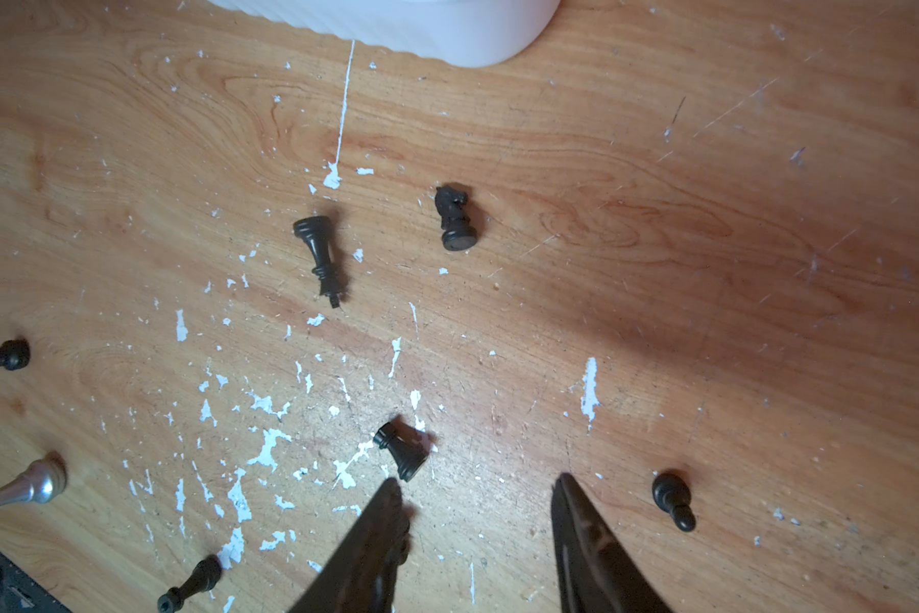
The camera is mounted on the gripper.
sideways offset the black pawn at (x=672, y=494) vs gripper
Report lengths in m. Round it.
Maybe 0.08m to the right.
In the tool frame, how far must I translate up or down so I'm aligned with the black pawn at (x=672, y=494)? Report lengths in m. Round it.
The gripper should go 0.05m down.
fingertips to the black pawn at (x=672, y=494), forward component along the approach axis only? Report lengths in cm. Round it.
I'd say 4cm.
